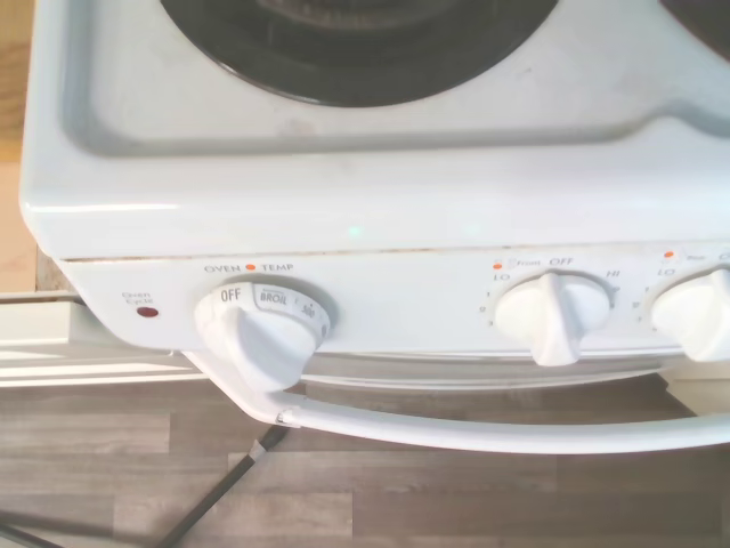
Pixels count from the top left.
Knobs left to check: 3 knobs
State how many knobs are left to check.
3 knobs
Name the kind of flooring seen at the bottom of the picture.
Grey-brown wood-look planks
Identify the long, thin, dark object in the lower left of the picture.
It is a black cable with a light-coloured band around it.
For the surface at (x=51, y=198) and the point at pixel (x=260, y=331), which is farther from the camera?
the point at pixel (x=260, y=331)
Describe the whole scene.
A white electric stove is seen from above, with dark round burner areas on top and white control knobs along its front panel. A curved white handle runs below the panel. Beneath it is a plank-patterned floor with a dark cable at the lower left.
